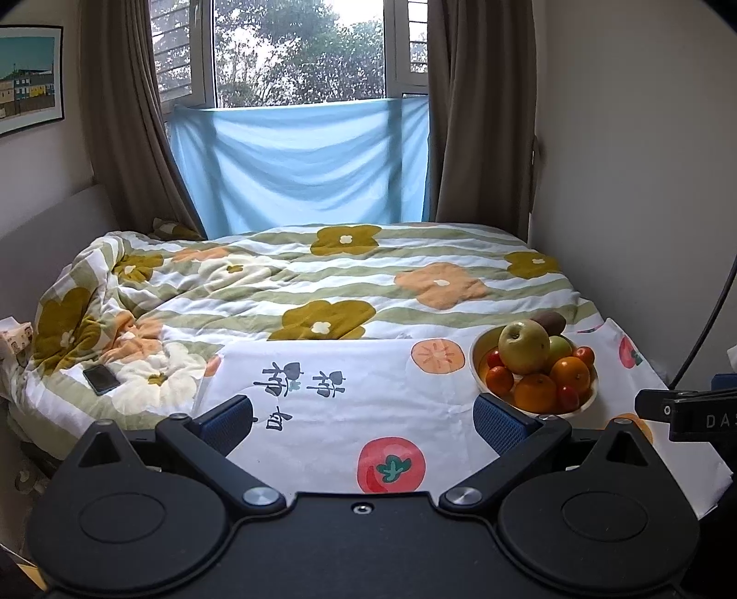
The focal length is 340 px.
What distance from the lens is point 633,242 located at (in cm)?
85.5

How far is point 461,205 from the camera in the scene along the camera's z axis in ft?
5.174

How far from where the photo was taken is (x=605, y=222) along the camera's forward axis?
38.81 inches

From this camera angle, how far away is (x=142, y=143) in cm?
127.2

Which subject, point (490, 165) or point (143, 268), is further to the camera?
point (490, 165)

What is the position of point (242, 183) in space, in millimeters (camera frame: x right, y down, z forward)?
(-621, -701, 1595)

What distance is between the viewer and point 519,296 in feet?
3.274

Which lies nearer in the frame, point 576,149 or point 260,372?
point 260,372

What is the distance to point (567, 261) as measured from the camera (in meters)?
1.268

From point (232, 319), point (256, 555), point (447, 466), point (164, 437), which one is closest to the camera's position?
point (256, 555)

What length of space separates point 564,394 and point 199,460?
0.428 meters

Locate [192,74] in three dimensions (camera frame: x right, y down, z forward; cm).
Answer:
(-85.5, -123.2, 123.5)

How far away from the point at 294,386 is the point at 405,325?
468mm

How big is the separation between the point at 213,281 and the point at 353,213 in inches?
34.80

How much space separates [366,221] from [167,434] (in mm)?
1772

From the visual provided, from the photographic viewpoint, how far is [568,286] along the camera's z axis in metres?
0.979

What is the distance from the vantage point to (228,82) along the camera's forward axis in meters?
1.301

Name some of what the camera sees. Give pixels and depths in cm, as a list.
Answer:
- flowered quilt (323,277): 113.7 cm
- bowl (585,406): 37.1 cm
- phone (100,379): 72.1 cm
